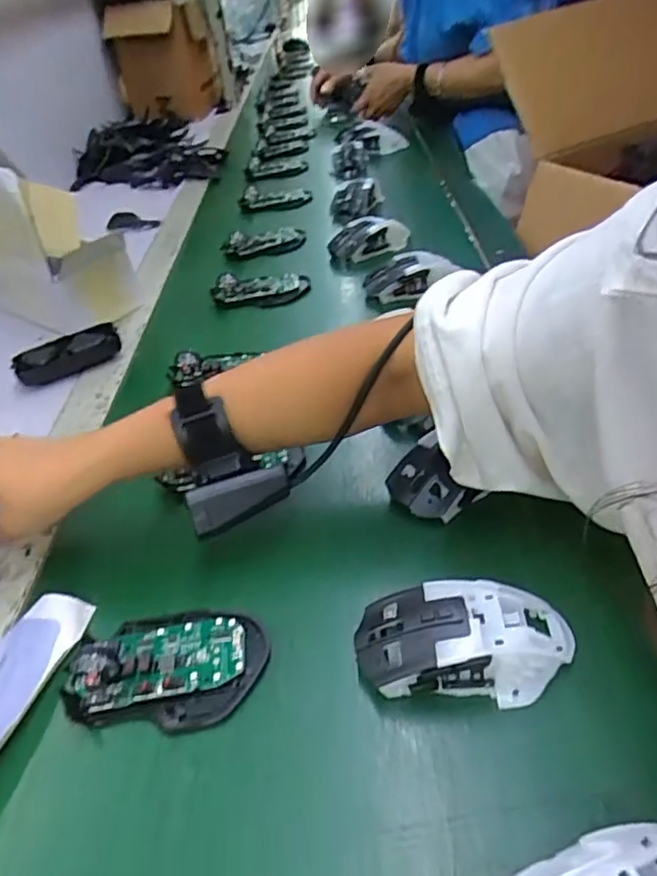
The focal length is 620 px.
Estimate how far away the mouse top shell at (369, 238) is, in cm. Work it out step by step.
Edges: (328, 251), (406, 226)
Actual size ≈ 10.7 cm
Apparent size = √((406 − 328)² + (251 − 226)²) = 82 px
Distance = focal length × actual size ÷ apparent size = 620 × 10.7 ÷ 82 = 80.9 cm
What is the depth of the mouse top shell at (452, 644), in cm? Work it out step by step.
Edges: (355, 632), (576, 651)
Actual size ≈ 12.0 cm
Apparent size = √((576 − 355)² + (651 − 632)²) = 222 px
Distance = focal length × actual size ÷ apparent size = 620 × 12.0 ÷ 222 = 33.5 cm
